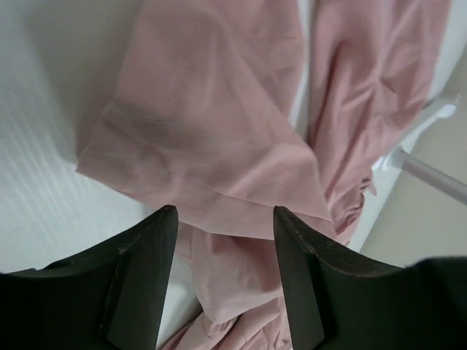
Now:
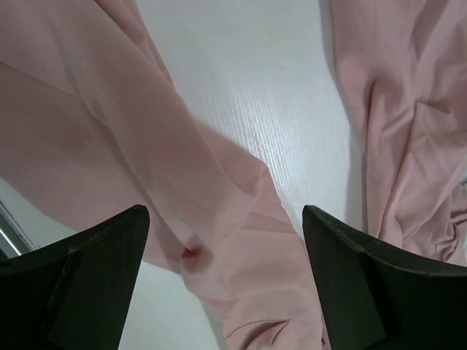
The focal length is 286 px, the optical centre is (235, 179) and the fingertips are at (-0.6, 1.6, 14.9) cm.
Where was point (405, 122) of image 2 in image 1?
[364, 98]
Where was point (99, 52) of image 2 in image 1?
out of view
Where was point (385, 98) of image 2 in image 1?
[353, 67]
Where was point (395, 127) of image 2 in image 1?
[355, 102]
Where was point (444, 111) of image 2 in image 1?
[392, 91]
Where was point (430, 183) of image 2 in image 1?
[365, 159]
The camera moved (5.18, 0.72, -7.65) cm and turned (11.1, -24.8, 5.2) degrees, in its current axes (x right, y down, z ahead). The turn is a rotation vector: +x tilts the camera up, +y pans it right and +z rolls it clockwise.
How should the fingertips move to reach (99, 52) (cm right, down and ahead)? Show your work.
In image 1: out of view, so can't triangulate
Depth ≈ 18.2 cm
Right of the camera ≈ -8.8 cm
Down from the camera ≈ -8.2 cm
From the fingertips = (right, down, depth) − fingertips = (-8.8, -8.2, 18.2) − (-0.6, 1.6, 14.9) = (-8.2, -9.8, 3.3) cm
If I closed now, would that point be between the fingertips? no
